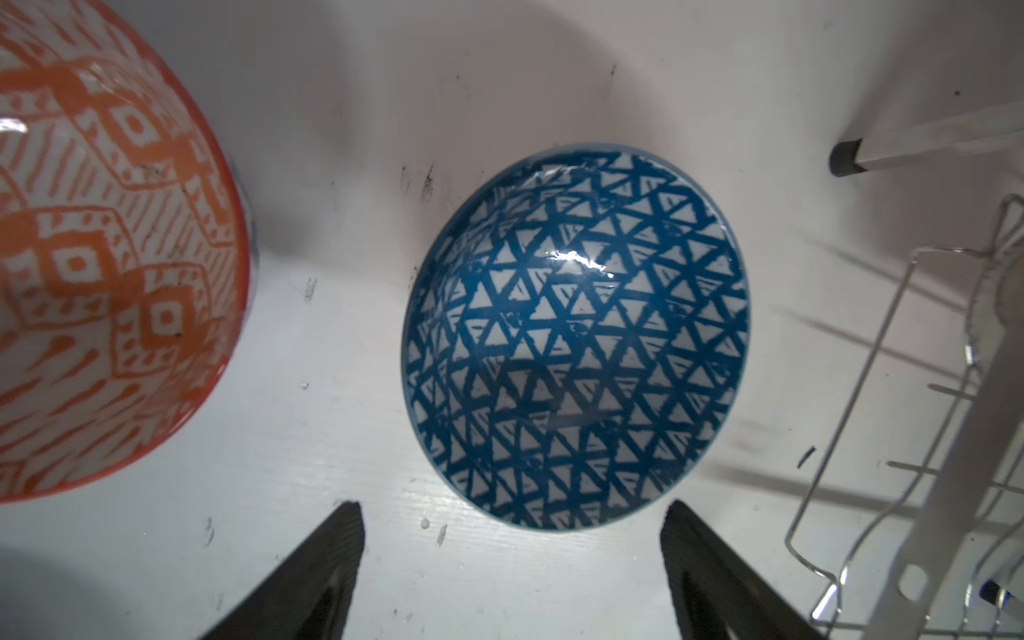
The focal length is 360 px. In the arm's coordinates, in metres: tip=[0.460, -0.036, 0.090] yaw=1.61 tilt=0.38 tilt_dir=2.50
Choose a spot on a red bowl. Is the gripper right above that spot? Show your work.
Red bowl: at (100, 265)
Going straight down, the gripper lands at: (484, 453)
Offset right in the picture ≈ -0.122 m
Offset up in the picture ≈ 0.060 m
Picture right, in the arm's axes = (cos(yaw), sin(yaw)) = (cos(1.61), sin(1.61)) = (-0.039, 0.999)
Picture up, in the arm's axes = (-sin(yaw), cos(yaw)) = (-0.999, -0.039)
Move = offset right × picture right + offset up × picture up = -0.122 × (-0.039, 0.999) + 0.060 × (-0.999, -0.039) = (-0.055, -0.124) m
Goal = tip + move = (0.460, -0.036) + (-0.055, -0.124) = (0.405, -0.160) m
Distance to move = √((-0.055)² + (-0.124)²) = 0.136 m
Lined up (within 0.02 m)? 0.136 ≥ 0.02, so no
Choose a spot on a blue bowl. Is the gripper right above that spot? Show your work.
Blue bowl: at (576, 343)
Going straight down, the gripper lands at: (484, 453)
Offset right in the picture ≈ 0.048 m
Offset up in the picture ≈ 0.025 m
Picture right, in the arm's axes = (cos(yaw), sin(yaw)) = (cos(1.61), sin(1.61)) = (-0.039, 0.999)
Picture up, in the arm's axes = (-sin(yaw), cos(yaw)) = (-0.999, -0.039)
Move = offset right × picture right + offset up × picture up = 0.048 × (-0.039, 0.999) + 0.025 × (-0.999, -0.039) = (-0.027, 0.047) m
Goal = tip + move = (0.460, -0.036) + (-0.027, 0.047) = (0.433, 0.011) m
Distance to move = √((-0.027)² + 0.047²) = 0.054 m
Lined up (within 0.02 m)? 0.054 ≥ 0.02, so no
